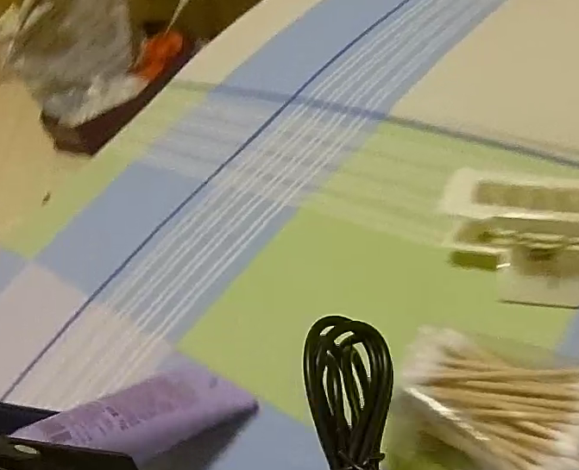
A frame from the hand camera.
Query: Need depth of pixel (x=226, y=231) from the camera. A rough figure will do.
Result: Approx. 33 cm
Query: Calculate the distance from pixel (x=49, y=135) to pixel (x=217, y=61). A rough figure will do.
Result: Approx. 74 cm
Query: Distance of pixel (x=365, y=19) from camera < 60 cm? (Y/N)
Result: Y
